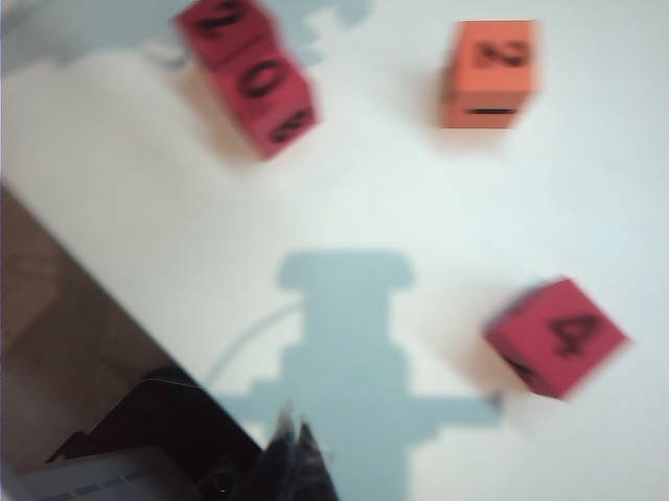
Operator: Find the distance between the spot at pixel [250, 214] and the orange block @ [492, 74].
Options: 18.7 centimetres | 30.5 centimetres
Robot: 18.7 centimetres
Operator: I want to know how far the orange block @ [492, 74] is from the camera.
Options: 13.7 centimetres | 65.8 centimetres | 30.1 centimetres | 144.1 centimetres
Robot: 30.1 centimetres
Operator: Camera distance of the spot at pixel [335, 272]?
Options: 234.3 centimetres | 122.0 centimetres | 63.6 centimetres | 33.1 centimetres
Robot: 33.1 centimetres
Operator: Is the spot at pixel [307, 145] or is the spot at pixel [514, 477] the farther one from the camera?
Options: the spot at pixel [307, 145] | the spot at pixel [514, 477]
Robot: the spot at pixel [307, 145]
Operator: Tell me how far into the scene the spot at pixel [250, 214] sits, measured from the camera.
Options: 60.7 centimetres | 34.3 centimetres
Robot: 34.3 centimetres
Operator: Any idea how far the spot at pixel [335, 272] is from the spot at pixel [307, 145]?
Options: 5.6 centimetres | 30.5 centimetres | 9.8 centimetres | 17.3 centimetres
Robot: 9.8 centimetres
